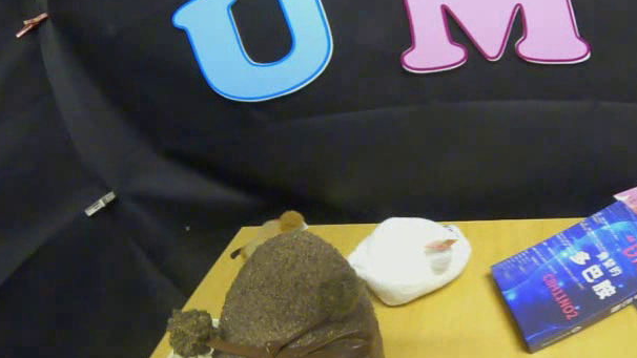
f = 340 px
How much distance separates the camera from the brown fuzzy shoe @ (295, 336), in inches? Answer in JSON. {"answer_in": 4.9}
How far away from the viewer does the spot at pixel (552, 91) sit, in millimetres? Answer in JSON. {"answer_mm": 510}
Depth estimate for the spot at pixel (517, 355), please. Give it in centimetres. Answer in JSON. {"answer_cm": 34.3}
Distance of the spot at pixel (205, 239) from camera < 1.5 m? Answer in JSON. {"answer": true}
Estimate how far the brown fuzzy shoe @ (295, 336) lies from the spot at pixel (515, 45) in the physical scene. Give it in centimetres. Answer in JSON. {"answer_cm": 61.2}
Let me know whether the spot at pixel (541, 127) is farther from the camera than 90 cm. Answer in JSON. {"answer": false}
